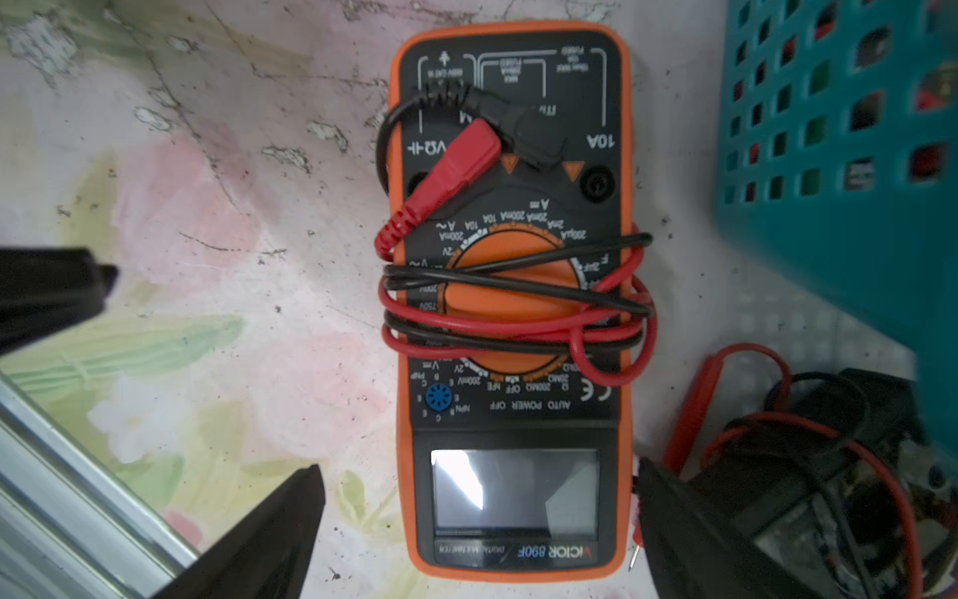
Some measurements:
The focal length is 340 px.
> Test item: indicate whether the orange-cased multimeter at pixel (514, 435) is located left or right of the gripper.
Right.
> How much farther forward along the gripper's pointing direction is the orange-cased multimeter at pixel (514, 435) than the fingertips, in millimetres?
Looks like 17 millimetres.
